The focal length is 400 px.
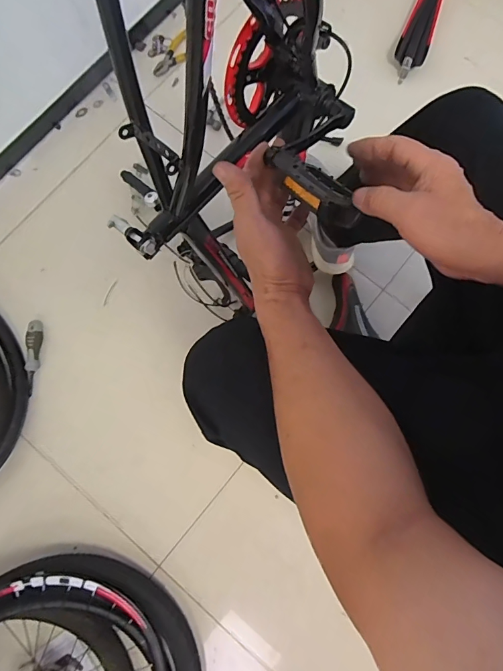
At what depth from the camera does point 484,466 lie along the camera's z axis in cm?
35.6

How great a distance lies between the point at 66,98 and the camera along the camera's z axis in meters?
1.015

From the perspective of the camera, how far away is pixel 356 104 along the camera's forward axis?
3.522ft

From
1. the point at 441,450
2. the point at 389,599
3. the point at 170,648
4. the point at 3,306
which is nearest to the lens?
the point at 389,599

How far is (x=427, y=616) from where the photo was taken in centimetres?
20.7

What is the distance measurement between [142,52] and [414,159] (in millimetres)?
1038

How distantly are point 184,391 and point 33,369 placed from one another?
0.676m

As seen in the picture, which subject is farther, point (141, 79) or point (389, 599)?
point (141, 79)

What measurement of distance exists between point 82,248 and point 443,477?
92.9 centimetres

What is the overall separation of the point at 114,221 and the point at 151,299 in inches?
19.84

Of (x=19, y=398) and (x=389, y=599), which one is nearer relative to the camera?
(x=389, y=599)

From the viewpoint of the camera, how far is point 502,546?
30.8 centimetres

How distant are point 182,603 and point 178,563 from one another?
7.5 centimetres

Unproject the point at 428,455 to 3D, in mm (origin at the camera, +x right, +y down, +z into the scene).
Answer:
(167, 112, 373)

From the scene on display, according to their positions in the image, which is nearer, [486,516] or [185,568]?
[486,516]

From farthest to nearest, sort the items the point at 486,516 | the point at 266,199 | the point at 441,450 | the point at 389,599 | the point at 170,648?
the point at 170,648 > the point at 266,199 > the point at 441,450 > the point at 486,516 > the point at 389,599

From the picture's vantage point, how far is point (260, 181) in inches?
16.17

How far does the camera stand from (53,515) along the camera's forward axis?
911 millimetres

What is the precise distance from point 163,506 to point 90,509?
153mm

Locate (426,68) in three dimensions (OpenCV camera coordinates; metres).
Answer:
(0.468, -0.712, 1.023)

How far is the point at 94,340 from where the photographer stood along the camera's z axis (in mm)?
977

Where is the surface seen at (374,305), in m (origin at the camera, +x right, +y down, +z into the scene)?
(0.303, -0.076, 0.969)

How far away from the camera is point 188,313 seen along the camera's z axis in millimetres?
994
